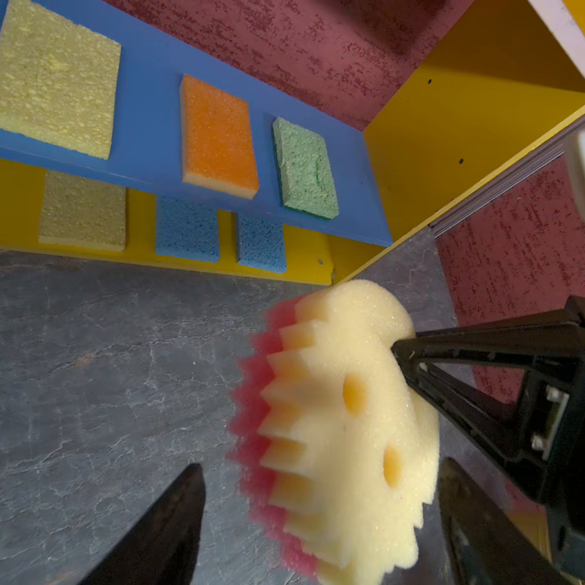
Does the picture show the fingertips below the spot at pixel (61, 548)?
no
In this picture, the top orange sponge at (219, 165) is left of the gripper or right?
left
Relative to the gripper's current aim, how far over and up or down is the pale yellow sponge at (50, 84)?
20.8 centimeters to the left / 10.6 centimeters up
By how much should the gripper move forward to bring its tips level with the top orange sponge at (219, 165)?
approx. 27.0 centimeters
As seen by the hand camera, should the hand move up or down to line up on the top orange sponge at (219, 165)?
up
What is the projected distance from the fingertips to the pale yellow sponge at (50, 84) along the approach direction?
approx. 22.8 centimeters
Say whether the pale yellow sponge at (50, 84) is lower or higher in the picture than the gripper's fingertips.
higher
